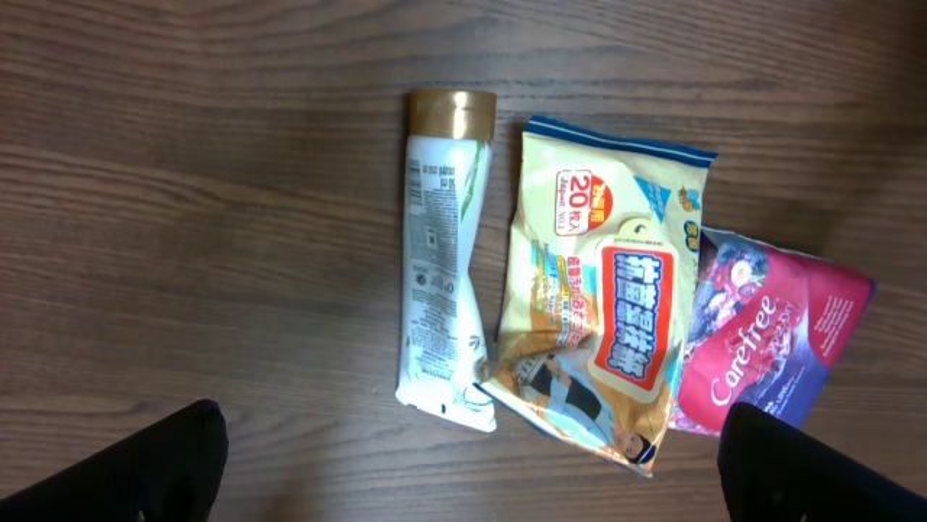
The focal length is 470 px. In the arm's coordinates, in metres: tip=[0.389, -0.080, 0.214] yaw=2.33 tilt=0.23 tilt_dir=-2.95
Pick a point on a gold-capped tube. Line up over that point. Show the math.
Gold-capped tube: pixel (442, 263)
Where the gripper would land: (425, 239)
Error right in the image ≈ 0.010 m
Error up in the image ≈ -0.013 m
Image right, in the arm's axes = (cos(yaw), sin(yaw)) = (cos(2.33), sin(2.33)) = (-0.688, 0.725)
Image up, in the arm's axes = (-sin(yaw), cos(yaw)) = (-0.725, -0.688)
Move = error right · image right + error up · image up = 0.010 · (-0.688, 0.725) + (-0.013) · (-0.725, -0.688) = (0.003, 0.016) m
Goal = tip + move = (0.389, -0.080) + (0.003, 0.016) = (0.392, -0.064) m
Distance to move = √(0.003² + 0.016²) = 0.016 m
Lined up before the move (within 0.02 m)? 0.016 < 0.02, so yes
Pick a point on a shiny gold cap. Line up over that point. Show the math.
Shiny gold cap: pixel (451, 112)
Where the gripper would land: (425, 239)
Error right in the image ≈ 0.014 m
Error up in the image ≈ 0.068 m
Image right, in the arm's axes = (cos(yaw), sin(yaw)) = (cos(2.33), sin(2.33)) = (-0.688, 0.725)
Image up, in the arm's axes = (-sin(yaw), cos(yaw)) = (-0.725, -0.688)
Move = error right · image right + error up · image up = 0.014 · (-0.688, 0.725) + 0.068 · (-0.725, -0.688) = (-0.059, -0.037) m
Goal = tip + move = (0.389, -0.080) + (-0.059, -0.037) = (0.330, -0.117) m
Distance to move = √((-0.059)² + (-0.037)²) = 0.070 m
Lined up before the move (within 0.02 m)? 0.070 ≥ 0.02, so no
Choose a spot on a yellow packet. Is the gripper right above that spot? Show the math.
Yellow packet: pixel (601, 290)
Where the gripper would land: (425, 239)
Error right in the image ≈ 0.107 m
Error up in the image ≈ -0.034 m
Image right, in the arm's axes = (cos(yaw), sin(yaw)) = (cos(2.33), sin(2.33)) = (-0.688, 0.725)
Image up, in the arm's axes = (-sin(yaw), cos(yaw)) = (-0.725, -0.688)
Move = error right · image right + error up · image up = 0.107 · (-0.688, 0.725) + (-0.034) · (-0.725, -0.688) = (-0.049, 0.101) m
Goal = tip + move = (0.389, -0.080) + (-0.049, 0.101) = (0.340, 0.021) m
Distance to move = √((-0.049)² + 0.101²) = 0.112 m
Lined up (within 0.02 m)? 0.112 ≥ 0.02, so no
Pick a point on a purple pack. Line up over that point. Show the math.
Purple pack: pixel (761, 341)
Where the gripper would land: (425, 239)
Error right in the image ≈ 0.206 m
Error up in the image ≈ -0.065 m
Image right, in the arm's axes = (cos(yaw), sin(yaw)) = (cos(2.33), sin(2.33)) = (-0.688, 0.725)
Image up, in the arm's axes = (-sin(yaw), cos(yaw)) = (-0.725, -0.688)
Move = error right · image right + error up · image up = 0.206 · (-0.688, 0.725) + (-0.065) · (-0.725, -0.688) = (-0.095, 0.194) m
Goal = tip + move = (0.389, -0.080) + (-0.095, 0.194) = (0.294, 0.114) m
Distance to move = √((-0.095)² + 0.194²) = 0.216 m
Lined up before the move (within 0.02 m)? 0.216 ≥ 0.02, so no
